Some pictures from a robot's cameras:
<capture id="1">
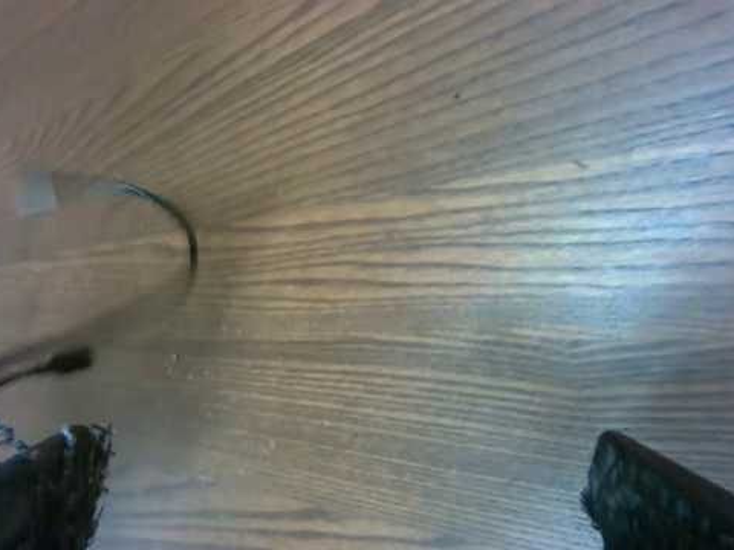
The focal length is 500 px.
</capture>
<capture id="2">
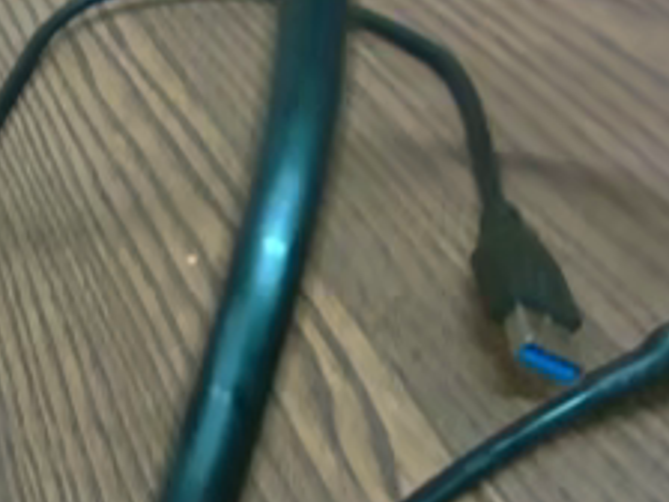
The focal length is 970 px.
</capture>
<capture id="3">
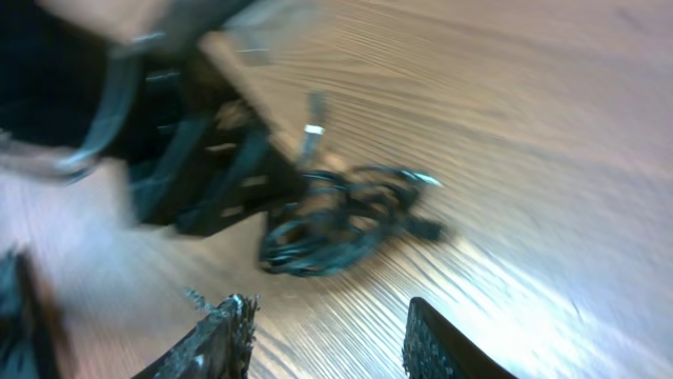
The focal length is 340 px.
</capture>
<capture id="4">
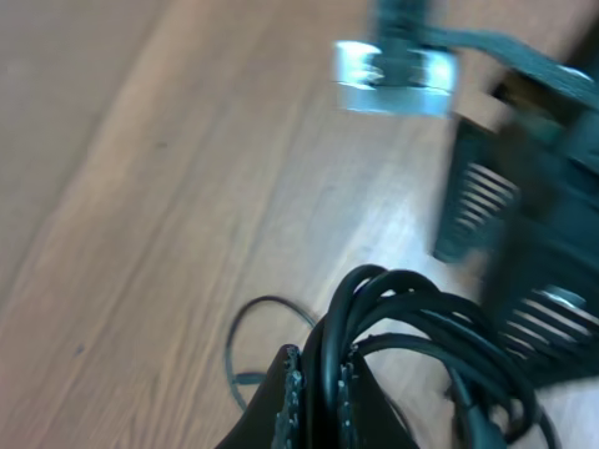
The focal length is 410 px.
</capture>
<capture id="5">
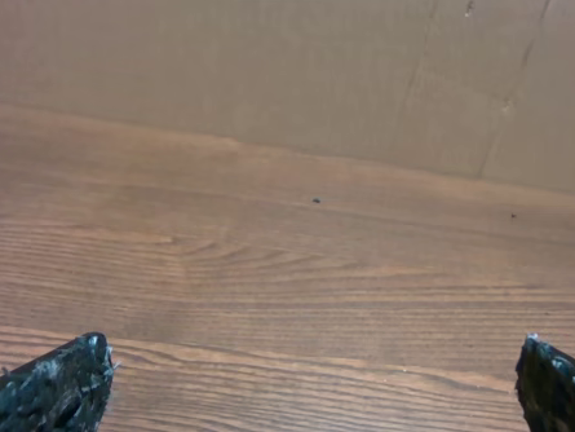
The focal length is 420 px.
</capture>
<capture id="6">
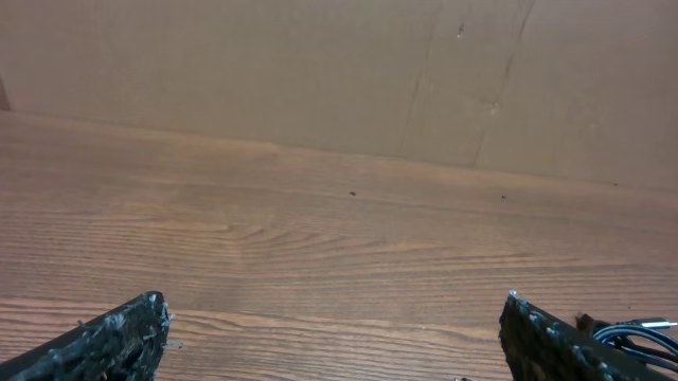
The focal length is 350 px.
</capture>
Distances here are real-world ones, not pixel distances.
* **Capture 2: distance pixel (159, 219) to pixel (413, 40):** 9.5 cm
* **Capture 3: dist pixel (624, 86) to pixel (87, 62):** 38.4 cm
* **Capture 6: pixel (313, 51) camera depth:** 54.9 cm
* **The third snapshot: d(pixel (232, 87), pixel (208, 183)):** 5.0 cm
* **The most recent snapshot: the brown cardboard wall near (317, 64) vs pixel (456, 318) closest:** pixel (456, 318)
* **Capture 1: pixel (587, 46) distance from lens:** 20.2 cm
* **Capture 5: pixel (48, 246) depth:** 37.0 cm
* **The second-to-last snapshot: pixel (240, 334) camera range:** 31.5 cm
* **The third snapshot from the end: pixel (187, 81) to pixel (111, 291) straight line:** 26.7 cm
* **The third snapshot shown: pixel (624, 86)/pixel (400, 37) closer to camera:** pixel (624, 86)
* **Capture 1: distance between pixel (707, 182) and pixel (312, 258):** 18.0 cm
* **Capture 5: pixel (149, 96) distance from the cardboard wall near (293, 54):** 21.0 cm
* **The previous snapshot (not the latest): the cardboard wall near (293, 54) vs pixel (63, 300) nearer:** pixel (63, 300)
